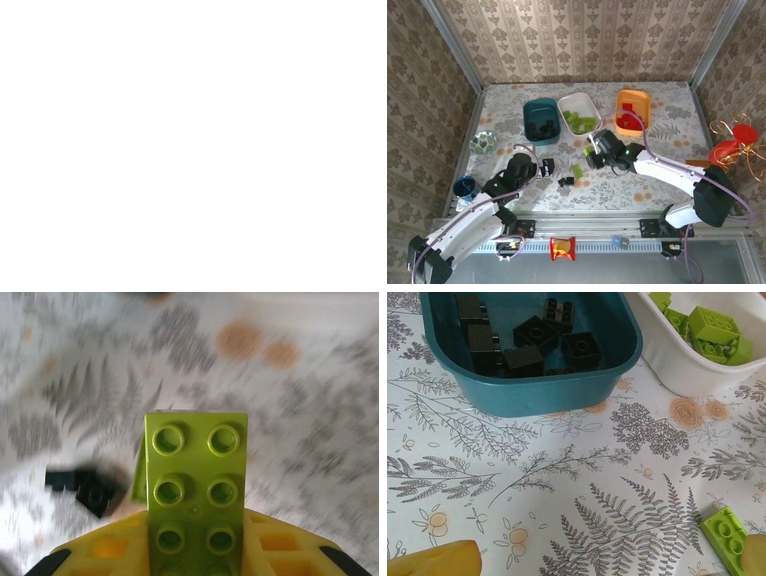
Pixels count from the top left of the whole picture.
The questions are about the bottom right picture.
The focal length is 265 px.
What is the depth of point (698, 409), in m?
0.299
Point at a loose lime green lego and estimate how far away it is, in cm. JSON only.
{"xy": [725, 535], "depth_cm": 23.2}
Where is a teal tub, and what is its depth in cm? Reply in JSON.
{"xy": [543, 400], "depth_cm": 21.0}
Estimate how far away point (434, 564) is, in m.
0.073
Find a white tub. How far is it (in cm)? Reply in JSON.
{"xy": [705, 376], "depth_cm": 25.5}
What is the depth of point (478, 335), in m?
0.226
